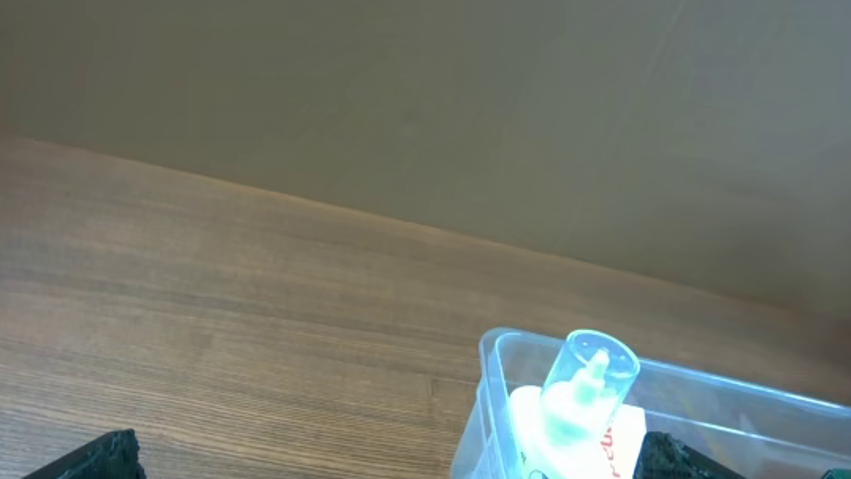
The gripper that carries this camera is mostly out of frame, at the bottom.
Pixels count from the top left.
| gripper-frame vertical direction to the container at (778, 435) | down |
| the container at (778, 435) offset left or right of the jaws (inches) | right: 9.2 |
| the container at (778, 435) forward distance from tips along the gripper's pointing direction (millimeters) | 162 |
